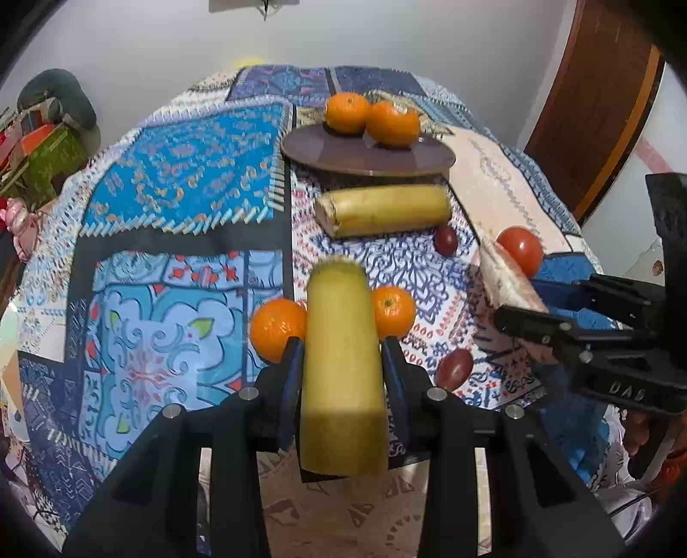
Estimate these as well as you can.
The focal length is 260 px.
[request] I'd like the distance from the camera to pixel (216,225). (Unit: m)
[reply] 0.19
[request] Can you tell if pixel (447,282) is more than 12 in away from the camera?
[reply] no
